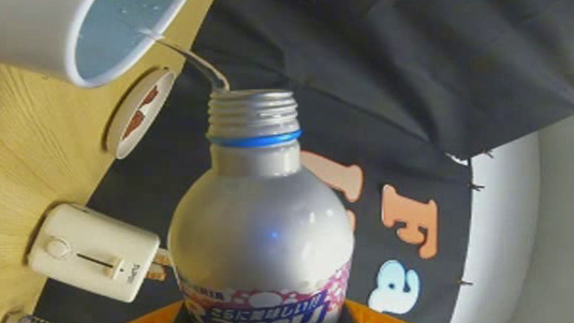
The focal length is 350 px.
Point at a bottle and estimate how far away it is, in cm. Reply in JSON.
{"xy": [263, 240], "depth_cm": 9.8}
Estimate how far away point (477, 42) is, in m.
0.70
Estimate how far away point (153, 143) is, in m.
0.84
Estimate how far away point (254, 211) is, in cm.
10.0
